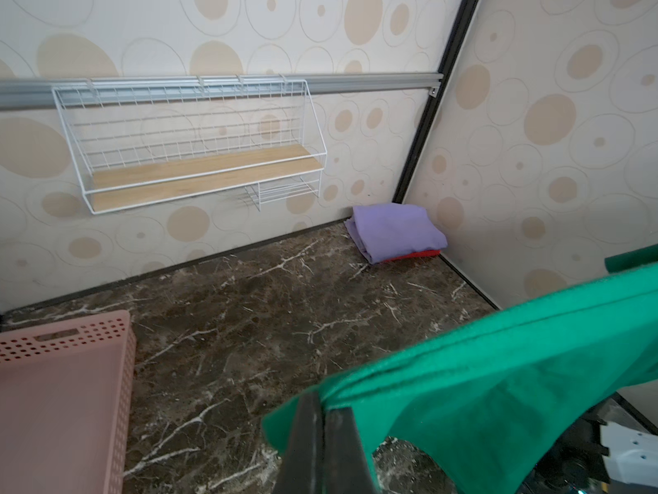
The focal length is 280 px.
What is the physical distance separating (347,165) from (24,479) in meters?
0.925

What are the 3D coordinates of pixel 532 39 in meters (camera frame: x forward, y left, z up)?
(0.664, -0.472, 0.452)

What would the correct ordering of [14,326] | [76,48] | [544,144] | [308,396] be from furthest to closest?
[544,144] > [14,326] > [76,48] > [308,396]

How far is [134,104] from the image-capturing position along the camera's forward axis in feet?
1.678

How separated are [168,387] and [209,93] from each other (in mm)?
551

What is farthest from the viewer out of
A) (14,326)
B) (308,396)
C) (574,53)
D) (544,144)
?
(544,144)

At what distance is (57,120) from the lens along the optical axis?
18.41 inches

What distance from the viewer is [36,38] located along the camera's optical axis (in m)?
0.402

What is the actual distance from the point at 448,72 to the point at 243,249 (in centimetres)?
78.2

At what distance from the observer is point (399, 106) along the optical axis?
0.858 m

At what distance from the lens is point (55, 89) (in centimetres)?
42.3

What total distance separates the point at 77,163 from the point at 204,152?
0.759 ft

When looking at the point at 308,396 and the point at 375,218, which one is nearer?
the point at 308,396

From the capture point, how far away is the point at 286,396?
1.846ft

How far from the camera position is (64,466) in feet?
1.417

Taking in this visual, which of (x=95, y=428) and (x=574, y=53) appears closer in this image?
(x=95, y=428)

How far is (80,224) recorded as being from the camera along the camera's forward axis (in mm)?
589

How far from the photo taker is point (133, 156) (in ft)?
1.828

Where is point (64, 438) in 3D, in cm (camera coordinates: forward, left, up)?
(45.4, 44.7, -30.2)

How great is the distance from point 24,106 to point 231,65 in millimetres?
345

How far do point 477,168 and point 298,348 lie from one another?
0.705 m

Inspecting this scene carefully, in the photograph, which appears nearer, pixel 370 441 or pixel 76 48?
pixel 370 441

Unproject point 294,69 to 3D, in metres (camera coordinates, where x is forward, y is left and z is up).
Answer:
(0.627, 0.080, 0.373)
